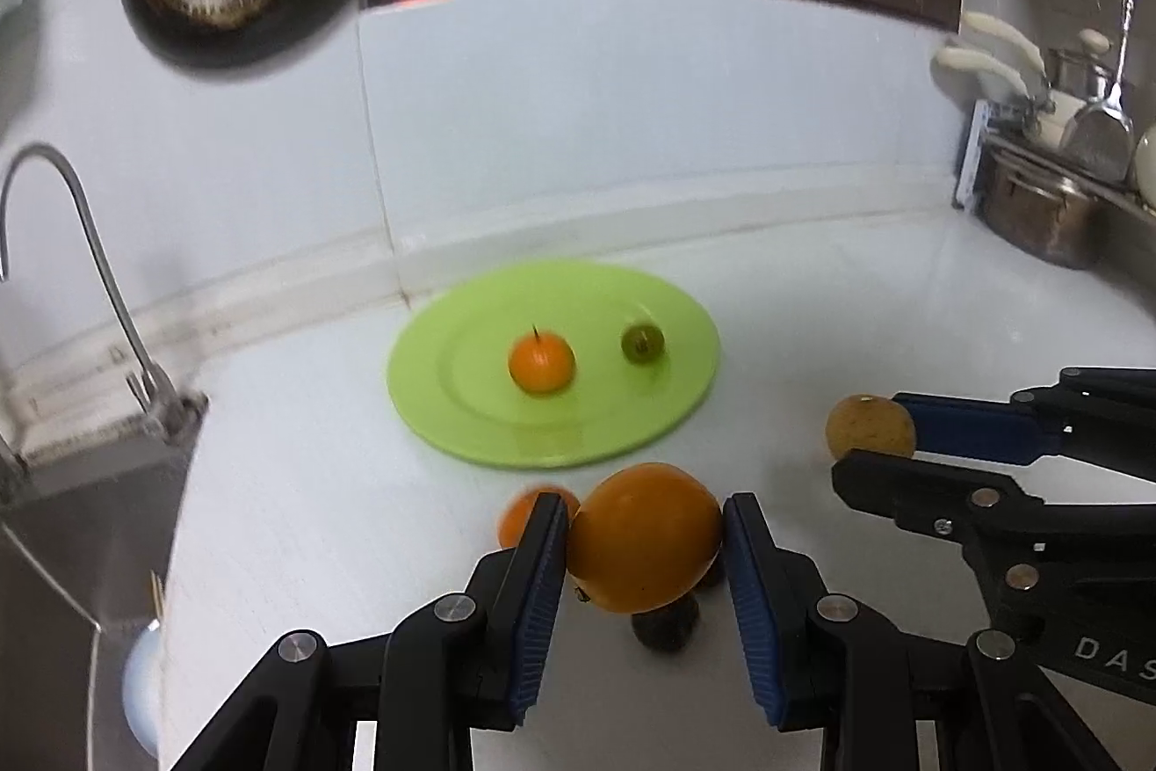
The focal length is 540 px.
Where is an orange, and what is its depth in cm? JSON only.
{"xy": [643, 536], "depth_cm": 10.9}
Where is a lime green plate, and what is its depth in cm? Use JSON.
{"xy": [453, 389], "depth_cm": 33.1}
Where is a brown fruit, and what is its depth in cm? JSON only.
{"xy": [863, 422], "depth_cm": 15.4}
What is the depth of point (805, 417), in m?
0.32
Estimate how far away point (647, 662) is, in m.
0.20
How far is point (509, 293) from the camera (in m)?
0.41
